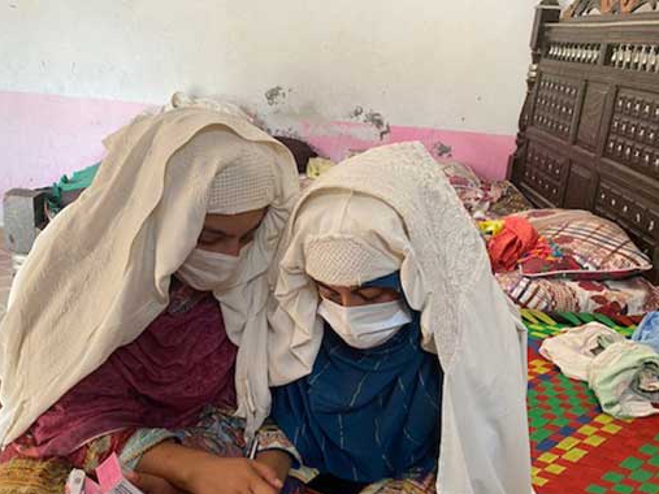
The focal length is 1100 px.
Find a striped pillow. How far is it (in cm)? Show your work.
Position in the image: (582, 247)
Endpoints: (517, 215), (651, 264)
Size in the image = √((651 - 517)² + (264 - 215)²) = 143 px
Real size ≈ 41.8 cm
Distance from the camera = focal length · real size / size in the image = 1100 · 41.8 / 143 = 321.5 cm
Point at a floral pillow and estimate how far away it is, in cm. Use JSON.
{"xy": [582, 294], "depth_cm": 310.8}
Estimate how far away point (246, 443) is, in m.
2.069
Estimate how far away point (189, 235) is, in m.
1.907
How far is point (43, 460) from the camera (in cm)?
203.3
